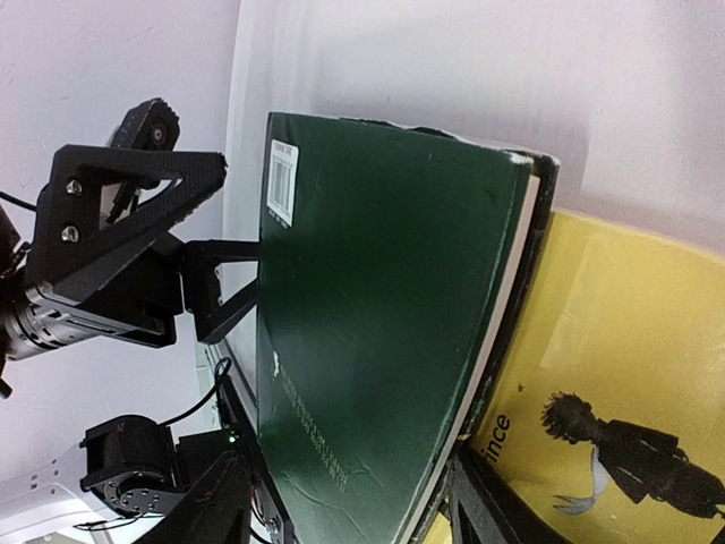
Check which of the spot at pixel (135,316) and the yellow book located at (613,374) is farther from the camera.
The more distant is the spot at pixel (135,316).
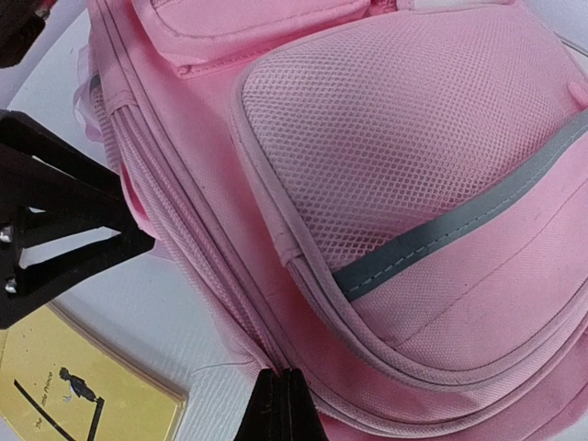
Check which of the spot at pixel (367,127) and the spot at pixel (94,368) is farther from the camera.
The more distant is the spot at pixel (94,368).
